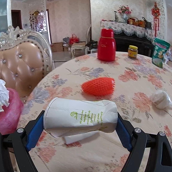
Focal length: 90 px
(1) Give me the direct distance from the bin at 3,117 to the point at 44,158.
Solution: about 178 millimetres
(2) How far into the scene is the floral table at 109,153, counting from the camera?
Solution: about 174 millimetres
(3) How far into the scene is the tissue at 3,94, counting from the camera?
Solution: about 138 millimetres
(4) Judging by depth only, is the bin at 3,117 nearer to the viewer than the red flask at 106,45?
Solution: yes
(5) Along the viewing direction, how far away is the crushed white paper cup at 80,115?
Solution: about 99 millimetres
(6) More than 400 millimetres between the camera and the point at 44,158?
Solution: no
